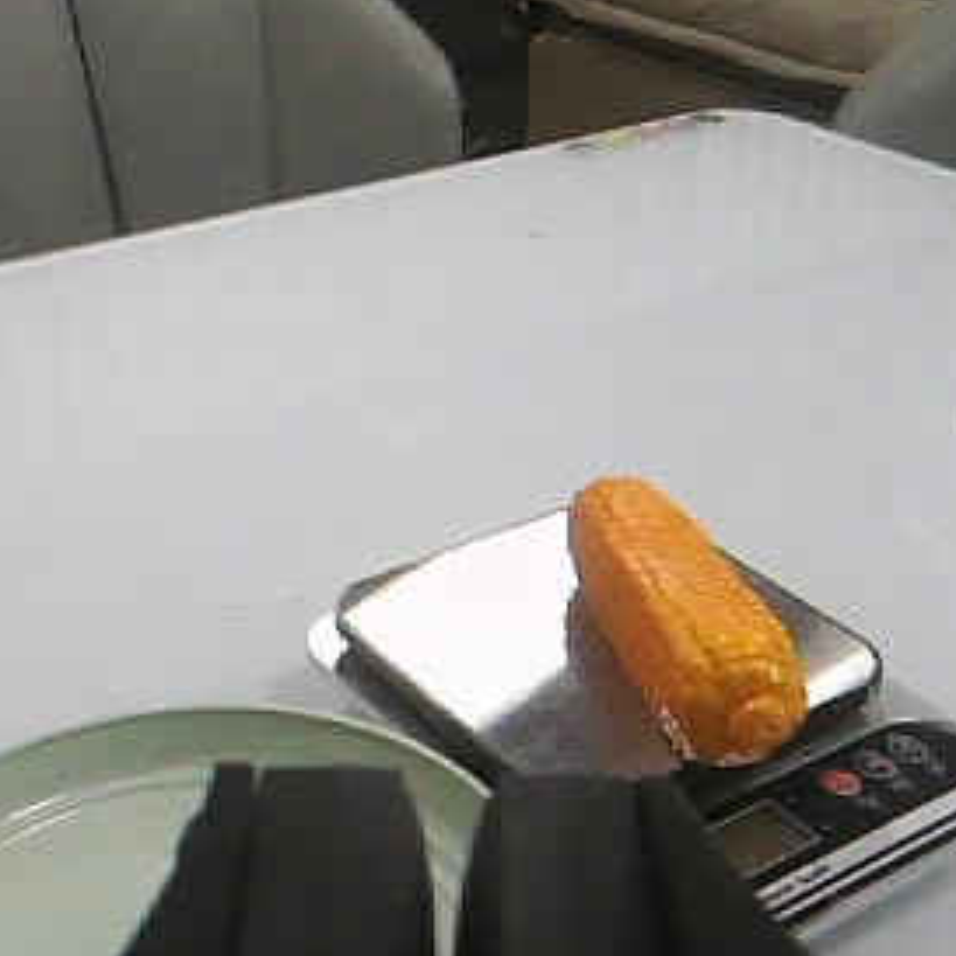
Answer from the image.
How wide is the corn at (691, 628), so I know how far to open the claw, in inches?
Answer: 1.7 inches
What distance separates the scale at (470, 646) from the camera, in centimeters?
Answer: 54.7 centimeters
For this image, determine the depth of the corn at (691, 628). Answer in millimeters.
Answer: 489 millimeters
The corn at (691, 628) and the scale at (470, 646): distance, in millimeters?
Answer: 86 millimeters
